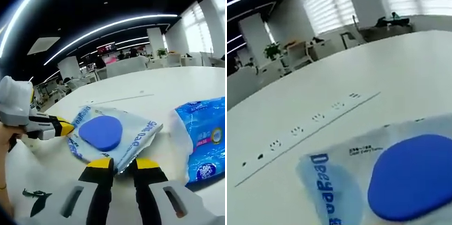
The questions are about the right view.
Say how much deeper the point at x=399, y=65 sits than the blue oval lid at x=423, y=174.
Depth difference is 12.2 in.
If you measured straight from the point at x=253, y=149 to the blue oval lid at x=423, y=174 with a ruler, what would you get?
I'd say 10.6 in.
If you measured from the camera, would the point at x=373, y=104 or the point at x=373, y=27 be closer?
The point at x=373, y=104 is nearer the lens.
What's the distance from my viewpoint to the point at x=301, y=25?
Roughly 173.0 in.
How far into the scene is the point at x=362, y=17, counting from the camera?
The camera is 104.4 in from the point at x=362, y=17.
